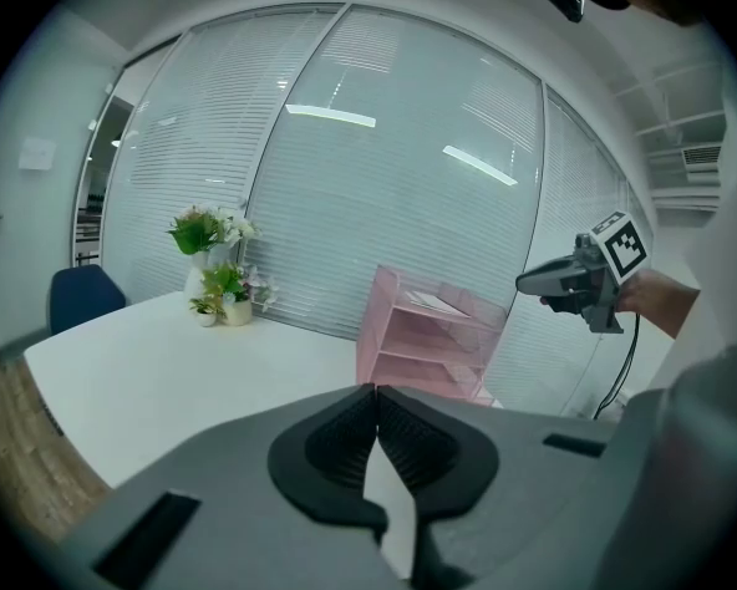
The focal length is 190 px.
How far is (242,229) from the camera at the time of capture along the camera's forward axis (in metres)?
0.519

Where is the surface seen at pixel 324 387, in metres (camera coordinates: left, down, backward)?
(0.105, 0.217, -0.408)

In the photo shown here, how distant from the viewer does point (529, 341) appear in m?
0.735

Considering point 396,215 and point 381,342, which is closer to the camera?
point 381,342

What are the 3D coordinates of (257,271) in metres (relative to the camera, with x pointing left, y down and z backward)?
(0.403, -0.083, -0.627)

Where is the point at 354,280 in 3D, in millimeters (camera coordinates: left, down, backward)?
(50, -50, -648)

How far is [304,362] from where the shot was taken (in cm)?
47.5

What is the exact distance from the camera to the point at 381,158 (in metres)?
0.567

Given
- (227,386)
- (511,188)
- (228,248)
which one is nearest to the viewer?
(227,386)

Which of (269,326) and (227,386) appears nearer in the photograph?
(227,386)

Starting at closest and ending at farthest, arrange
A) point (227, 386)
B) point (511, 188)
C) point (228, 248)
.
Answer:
1. point (227, 386)
2. point (228, 248)
3. point (511, 188)

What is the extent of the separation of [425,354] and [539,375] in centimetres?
104.0

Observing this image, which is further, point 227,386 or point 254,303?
point 254,303

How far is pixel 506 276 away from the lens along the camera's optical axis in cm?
66.8

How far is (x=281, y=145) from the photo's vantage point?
1.773 feet

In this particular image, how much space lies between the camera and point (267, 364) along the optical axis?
422mm

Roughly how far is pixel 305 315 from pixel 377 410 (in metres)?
0.613

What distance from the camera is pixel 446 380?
41.9 centimetres

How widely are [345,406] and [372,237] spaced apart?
0.598 metres

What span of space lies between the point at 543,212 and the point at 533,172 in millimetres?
189

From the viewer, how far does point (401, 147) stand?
560mm

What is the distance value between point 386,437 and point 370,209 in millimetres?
631

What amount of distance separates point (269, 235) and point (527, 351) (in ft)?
4.110
